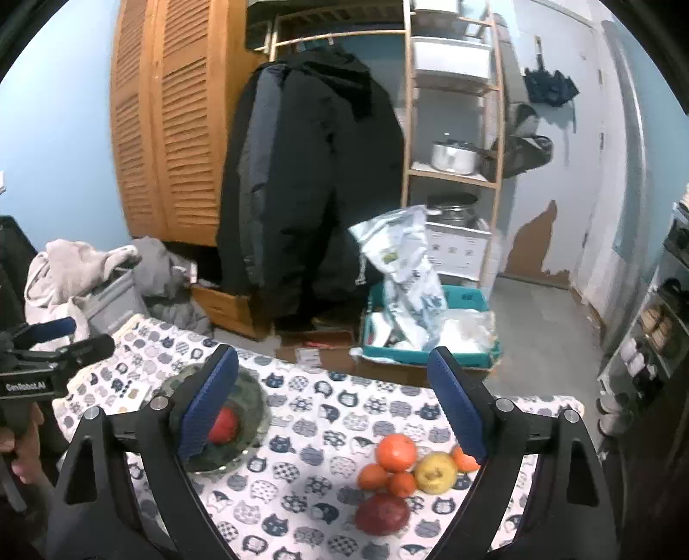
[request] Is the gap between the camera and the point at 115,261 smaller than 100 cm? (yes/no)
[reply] yes
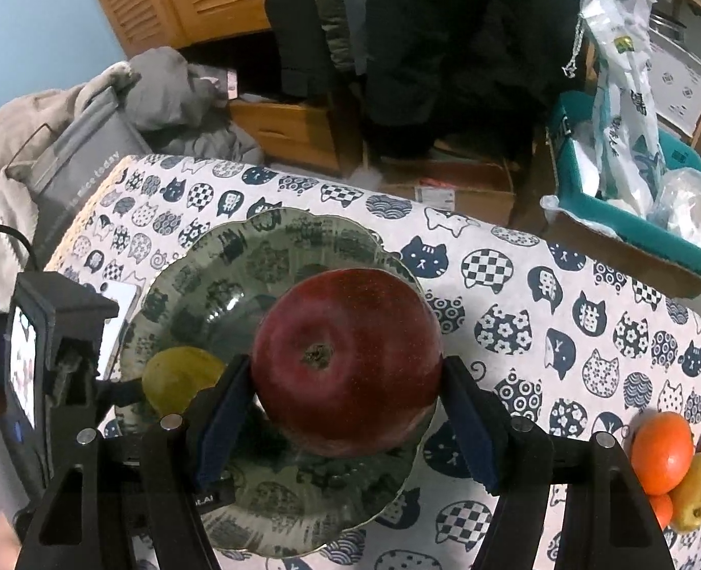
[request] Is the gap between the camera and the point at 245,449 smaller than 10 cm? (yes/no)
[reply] no
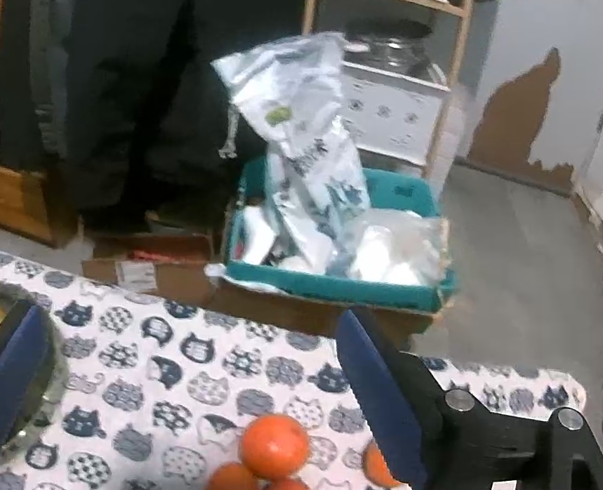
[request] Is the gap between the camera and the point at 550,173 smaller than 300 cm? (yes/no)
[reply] yes
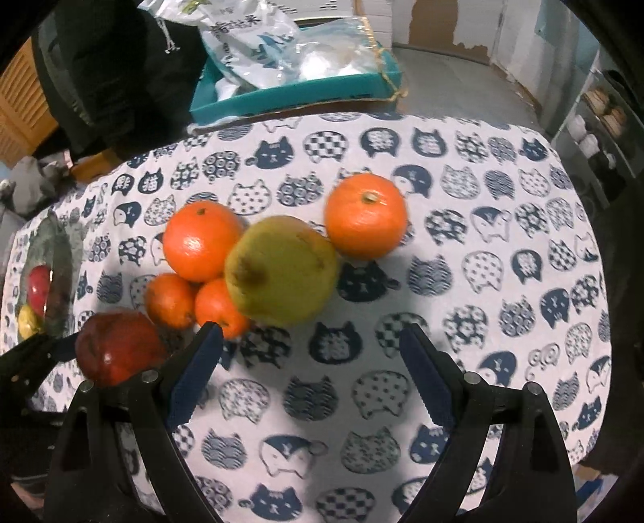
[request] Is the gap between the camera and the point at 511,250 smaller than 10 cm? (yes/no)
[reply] no
